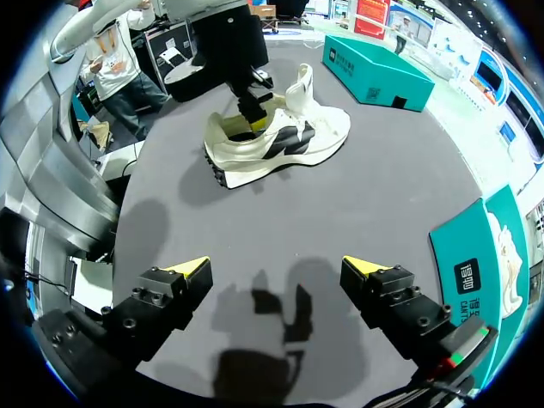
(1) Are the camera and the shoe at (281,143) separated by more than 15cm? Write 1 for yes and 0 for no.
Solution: 1
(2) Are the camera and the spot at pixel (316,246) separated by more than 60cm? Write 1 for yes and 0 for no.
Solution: 0
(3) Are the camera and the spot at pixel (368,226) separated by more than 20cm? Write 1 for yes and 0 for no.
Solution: 1
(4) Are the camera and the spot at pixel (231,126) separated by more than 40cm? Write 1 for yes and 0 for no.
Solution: 0
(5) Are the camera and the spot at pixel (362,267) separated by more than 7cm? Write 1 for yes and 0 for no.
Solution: 1
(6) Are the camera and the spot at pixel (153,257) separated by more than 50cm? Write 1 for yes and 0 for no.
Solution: 0
